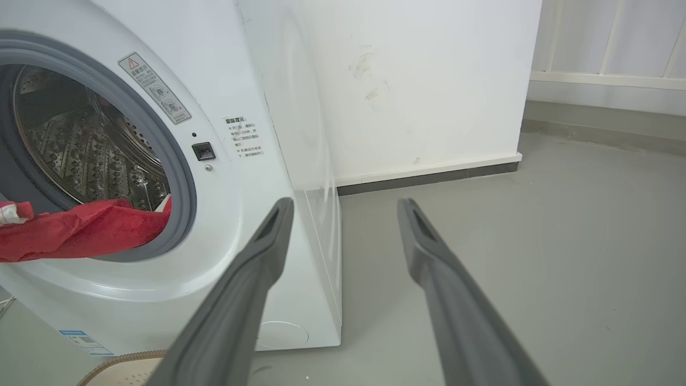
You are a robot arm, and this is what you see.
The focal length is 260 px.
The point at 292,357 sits 58 centimetres from the camera.
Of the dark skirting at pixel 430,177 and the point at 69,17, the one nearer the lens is the point at 69,17.
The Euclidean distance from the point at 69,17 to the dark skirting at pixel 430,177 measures 99 centimetres.
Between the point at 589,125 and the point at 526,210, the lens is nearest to the point at 526,210.
